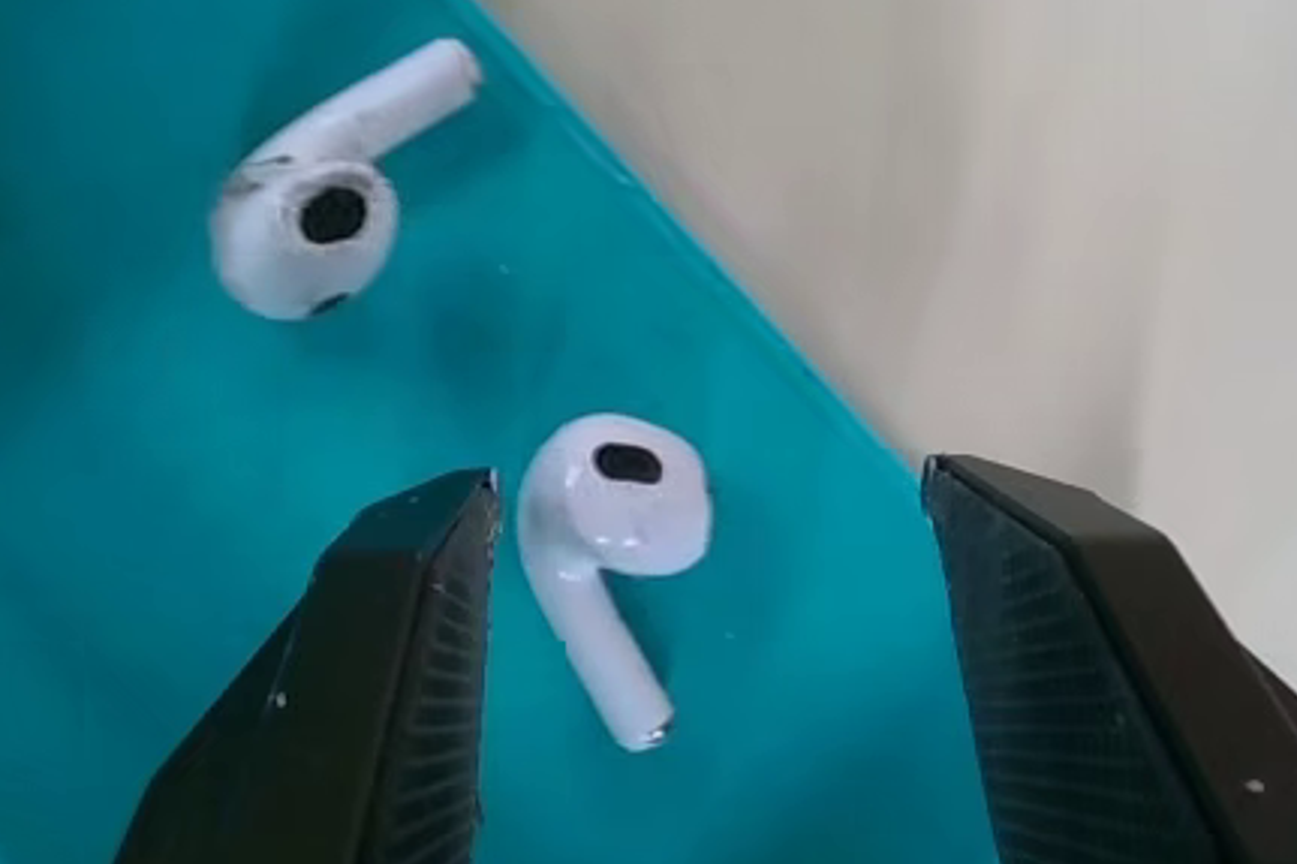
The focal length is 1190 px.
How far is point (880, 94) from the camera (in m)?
0.173
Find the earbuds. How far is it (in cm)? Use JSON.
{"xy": [603, 519], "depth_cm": 13.6}
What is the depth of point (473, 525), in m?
0.101
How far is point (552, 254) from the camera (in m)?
0.153
